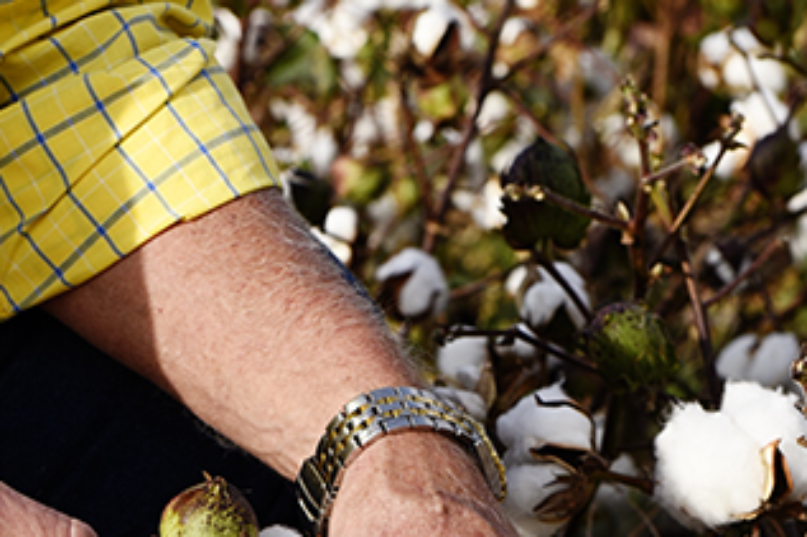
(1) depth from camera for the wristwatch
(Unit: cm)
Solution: 106.1cm
